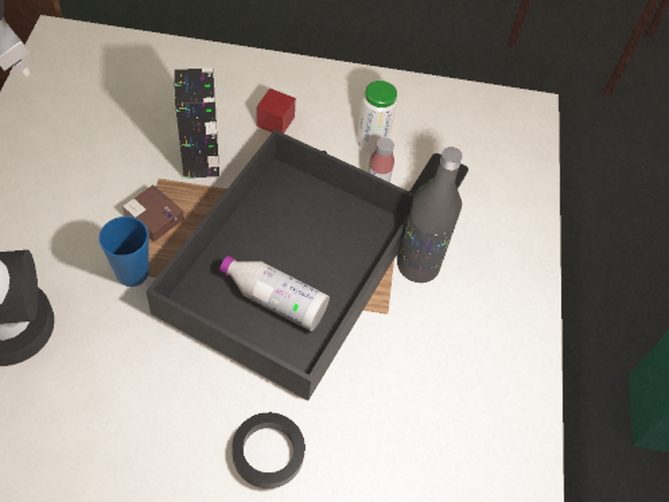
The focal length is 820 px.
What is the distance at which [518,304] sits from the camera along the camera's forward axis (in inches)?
56.09

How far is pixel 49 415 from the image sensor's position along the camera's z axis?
125.0 centimetres

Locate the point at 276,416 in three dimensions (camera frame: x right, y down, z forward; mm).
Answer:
(-88, 251, 1254)

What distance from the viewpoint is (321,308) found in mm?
1333

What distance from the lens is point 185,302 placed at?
1.371 meters

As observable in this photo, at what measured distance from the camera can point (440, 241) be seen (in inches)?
52.27

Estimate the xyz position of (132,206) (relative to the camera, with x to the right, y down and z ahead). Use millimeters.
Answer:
(-356, -78, 1437)

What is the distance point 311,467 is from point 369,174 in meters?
0.518

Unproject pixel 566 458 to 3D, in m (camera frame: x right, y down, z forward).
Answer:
(0.592, 0.531, 2.159)

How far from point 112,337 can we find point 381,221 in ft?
1.684

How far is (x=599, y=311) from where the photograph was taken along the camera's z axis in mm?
2408

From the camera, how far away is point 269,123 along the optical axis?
157.2 cm

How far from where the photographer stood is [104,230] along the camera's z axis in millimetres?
1310

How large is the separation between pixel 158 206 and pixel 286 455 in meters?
0.493

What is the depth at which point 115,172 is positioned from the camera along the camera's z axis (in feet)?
4.954

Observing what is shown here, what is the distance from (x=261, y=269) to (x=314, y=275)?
0.375 ft

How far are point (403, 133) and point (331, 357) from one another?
520 millimetres
